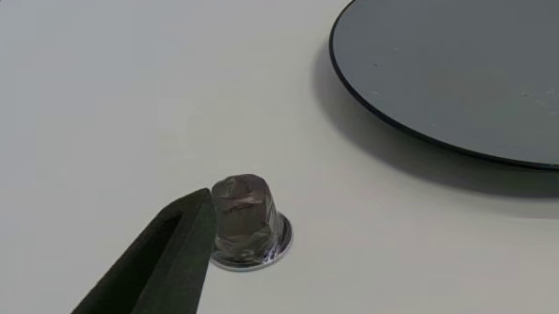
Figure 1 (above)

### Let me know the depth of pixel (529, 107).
approx. 30.1 cm

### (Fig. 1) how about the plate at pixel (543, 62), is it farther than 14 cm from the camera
yes

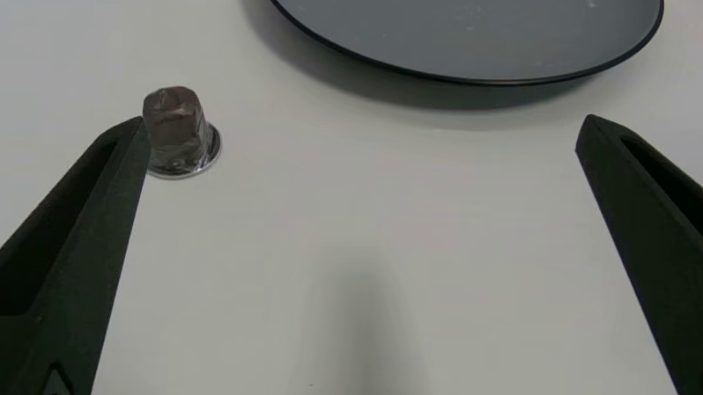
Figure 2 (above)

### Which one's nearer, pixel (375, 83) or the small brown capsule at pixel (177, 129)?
the small brown capsule at pixel (177, 129)

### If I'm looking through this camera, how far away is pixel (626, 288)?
approx. 21.2 cm

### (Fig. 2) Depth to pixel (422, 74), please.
approx. 24.7 cm

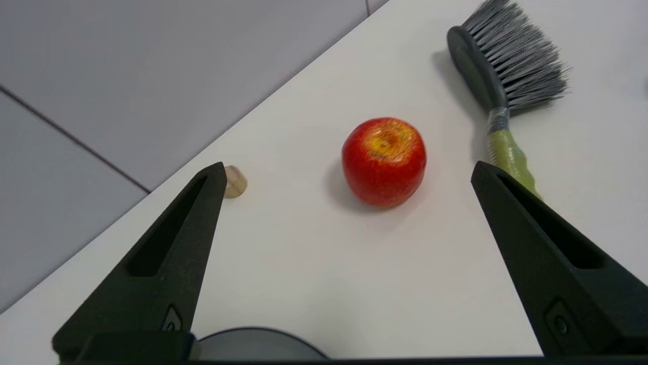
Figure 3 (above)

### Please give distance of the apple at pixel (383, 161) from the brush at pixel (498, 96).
approx. 14.3 cm

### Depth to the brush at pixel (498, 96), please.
approx. 31.8 cm

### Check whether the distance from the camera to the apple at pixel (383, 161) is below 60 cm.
yes

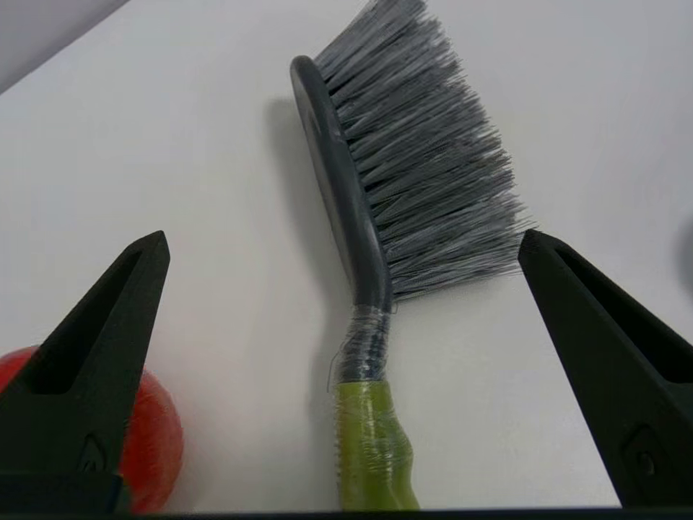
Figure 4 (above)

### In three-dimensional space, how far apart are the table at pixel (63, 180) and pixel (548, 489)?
approx. 28.5 cm

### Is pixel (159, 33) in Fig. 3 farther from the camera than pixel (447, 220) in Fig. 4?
yes

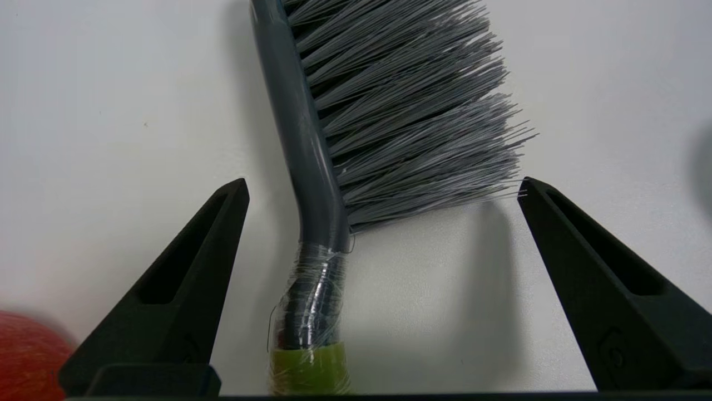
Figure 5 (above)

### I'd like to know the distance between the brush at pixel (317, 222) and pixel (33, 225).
approx. 13.6 cm

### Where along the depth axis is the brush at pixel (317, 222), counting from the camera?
approx. 11.1 cm

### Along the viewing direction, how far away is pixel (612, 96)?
approx. 15.4 cm

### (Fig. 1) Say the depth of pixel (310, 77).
approx. 35.9 cm

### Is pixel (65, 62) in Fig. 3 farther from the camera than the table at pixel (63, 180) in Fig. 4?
yes

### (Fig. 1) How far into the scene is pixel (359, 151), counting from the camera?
approx. 29.7 cm

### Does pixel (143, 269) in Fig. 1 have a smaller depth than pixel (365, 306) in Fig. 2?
yes

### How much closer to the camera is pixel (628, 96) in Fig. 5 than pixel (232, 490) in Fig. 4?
3.6 cm

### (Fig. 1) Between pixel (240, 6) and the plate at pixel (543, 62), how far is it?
approx. 21.0 cm

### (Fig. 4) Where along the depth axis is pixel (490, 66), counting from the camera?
approx. 27.3 cm

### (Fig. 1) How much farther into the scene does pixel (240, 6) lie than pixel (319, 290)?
approx. 21.4 cm

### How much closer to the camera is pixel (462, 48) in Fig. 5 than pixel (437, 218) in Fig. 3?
19.1 cm

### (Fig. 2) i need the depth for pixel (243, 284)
approx. 20.3 cm

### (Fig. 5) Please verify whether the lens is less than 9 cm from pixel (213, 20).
no

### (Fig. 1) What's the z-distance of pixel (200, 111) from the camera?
approx. 34.1 cm

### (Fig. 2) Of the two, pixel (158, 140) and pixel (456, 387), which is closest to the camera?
pixel (456, 387)

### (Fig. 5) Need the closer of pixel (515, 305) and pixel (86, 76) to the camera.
pixel (515, 305)

